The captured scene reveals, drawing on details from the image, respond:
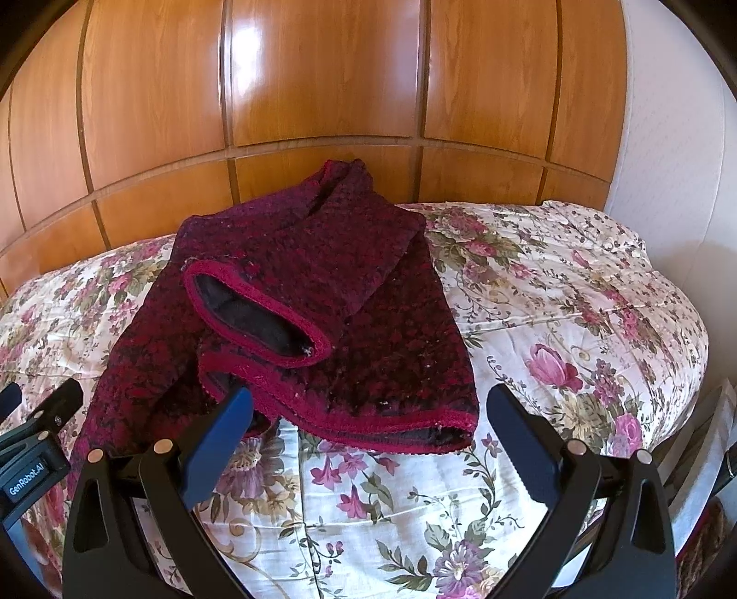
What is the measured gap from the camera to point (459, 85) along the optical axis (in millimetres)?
435

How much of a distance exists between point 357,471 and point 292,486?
4.5cm

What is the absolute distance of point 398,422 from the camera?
16.4cm

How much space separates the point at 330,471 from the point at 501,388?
0.132 m

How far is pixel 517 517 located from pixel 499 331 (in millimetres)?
187

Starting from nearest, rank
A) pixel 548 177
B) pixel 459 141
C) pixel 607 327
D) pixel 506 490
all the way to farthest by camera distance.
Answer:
pixel 506 490
pixel 607 327
pixel 459 141
pixel 548 177

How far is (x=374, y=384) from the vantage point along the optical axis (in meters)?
0.186

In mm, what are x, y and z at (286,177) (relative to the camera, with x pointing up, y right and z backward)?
(265, -165, -510)

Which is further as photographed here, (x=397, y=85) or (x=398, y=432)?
(x=397, y=85)

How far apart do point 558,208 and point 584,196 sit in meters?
0.236

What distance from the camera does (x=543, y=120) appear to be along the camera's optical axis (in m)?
0.499

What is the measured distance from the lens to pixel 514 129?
1.682 ft

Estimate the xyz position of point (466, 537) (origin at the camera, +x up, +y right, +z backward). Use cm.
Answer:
(-14.9, 6.3, -13.1)

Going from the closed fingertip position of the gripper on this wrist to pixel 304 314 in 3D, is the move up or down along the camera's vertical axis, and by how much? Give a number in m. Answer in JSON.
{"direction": "up", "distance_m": 0.033}

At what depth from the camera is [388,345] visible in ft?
0.737

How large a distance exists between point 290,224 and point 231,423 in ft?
1.065

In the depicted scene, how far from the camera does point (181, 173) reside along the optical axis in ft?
1.442

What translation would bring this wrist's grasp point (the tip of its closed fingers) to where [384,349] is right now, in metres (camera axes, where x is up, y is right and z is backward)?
(0.005, 0.011, -0.092)

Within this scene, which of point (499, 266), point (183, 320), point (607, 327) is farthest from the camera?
point (499, 266)

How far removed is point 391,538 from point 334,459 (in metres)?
0.068

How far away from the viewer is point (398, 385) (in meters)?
0.184

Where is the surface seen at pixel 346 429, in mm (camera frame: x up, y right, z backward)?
(-73, -13, -161)

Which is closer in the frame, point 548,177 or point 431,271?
point 431,271

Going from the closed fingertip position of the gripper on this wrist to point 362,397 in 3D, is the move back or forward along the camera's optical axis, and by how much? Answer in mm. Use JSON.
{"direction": "forward", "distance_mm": 48}

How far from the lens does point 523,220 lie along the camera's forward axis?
1.748ft

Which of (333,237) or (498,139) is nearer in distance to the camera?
(333,237)

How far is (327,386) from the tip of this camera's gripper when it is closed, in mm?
55
